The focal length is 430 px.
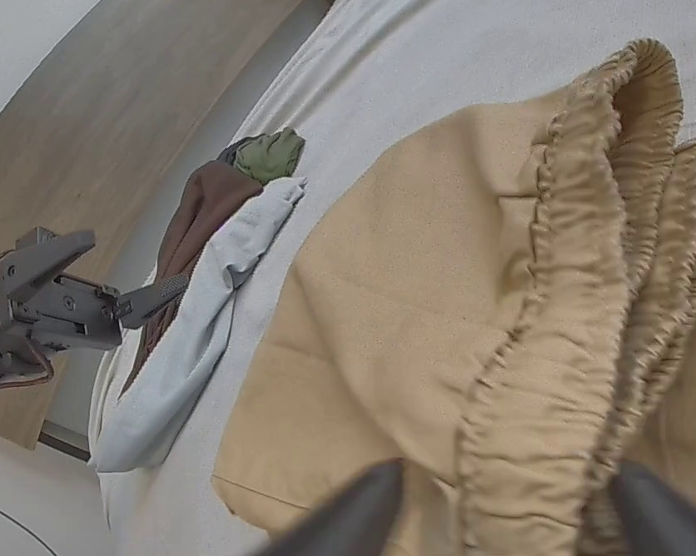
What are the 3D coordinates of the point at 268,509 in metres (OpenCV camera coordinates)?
(-0.039, 0.098, 0.182)

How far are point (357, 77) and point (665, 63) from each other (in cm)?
52.0

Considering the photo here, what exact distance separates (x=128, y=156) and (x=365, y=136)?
761 millimetres

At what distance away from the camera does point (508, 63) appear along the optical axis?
0.934 ft

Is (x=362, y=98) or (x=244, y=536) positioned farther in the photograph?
(x=362, y=98)

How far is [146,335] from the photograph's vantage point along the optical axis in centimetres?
60.6

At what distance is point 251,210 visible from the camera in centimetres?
50.6

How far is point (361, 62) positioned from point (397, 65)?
0.142 meters

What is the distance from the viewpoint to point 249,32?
109.6 cm

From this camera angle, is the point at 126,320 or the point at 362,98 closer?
the point at 126,320

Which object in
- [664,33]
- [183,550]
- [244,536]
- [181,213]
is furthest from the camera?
[181,213]

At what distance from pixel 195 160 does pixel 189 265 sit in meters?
0.599

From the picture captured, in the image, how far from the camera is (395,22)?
55.9cm

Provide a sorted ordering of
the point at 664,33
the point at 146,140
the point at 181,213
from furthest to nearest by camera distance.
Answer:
1. the point at 146,140
2. the point at 181,213
3. the point at 664,33

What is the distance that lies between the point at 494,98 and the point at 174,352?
0.418m

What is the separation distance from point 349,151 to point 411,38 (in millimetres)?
181

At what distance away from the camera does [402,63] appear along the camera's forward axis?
45.6 cm

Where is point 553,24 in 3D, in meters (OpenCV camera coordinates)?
(0.141, -0.191, 0.262)

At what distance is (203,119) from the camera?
3.438ft

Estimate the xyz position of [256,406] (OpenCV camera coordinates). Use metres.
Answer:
(-0.046, 0.061, 0.215)

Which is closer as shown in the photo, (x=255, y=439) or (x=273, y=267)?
(x=255, y=439)

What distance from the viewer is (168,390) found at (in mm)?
468

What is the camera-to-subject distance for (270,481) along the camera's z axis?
0.183 meters
